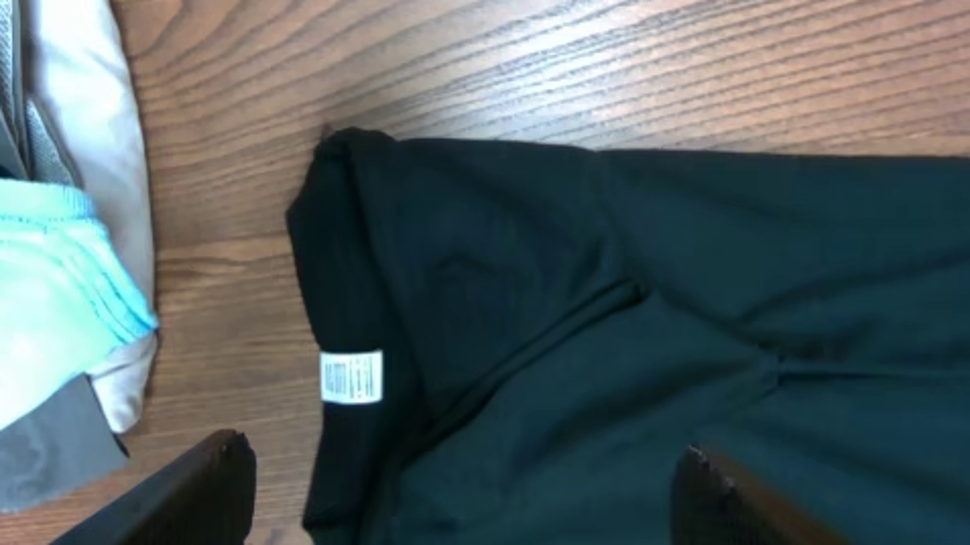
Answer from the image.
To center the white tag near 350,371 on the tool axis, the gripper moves 0.06m to the left and 0.14m down.
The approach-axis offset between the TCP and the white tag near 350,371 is 0.20m.
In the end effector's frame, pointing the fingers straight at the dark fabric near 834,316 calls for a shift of 0.20m to the right and 0.12m down.
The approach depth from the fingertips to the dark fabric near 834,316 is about 0.23m.
